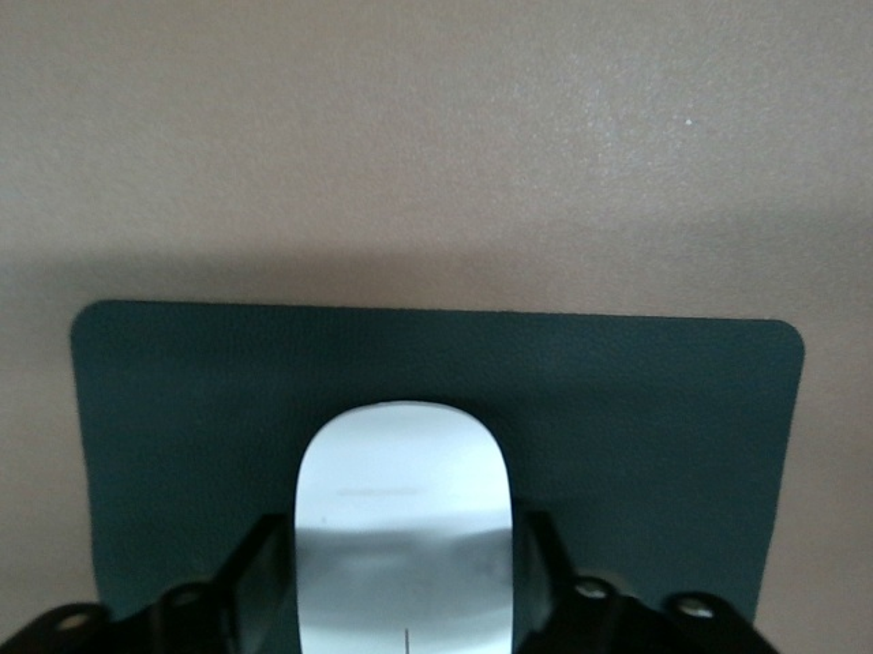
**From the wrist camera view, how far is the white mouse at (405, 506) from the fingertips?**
approximately 3.0 cm

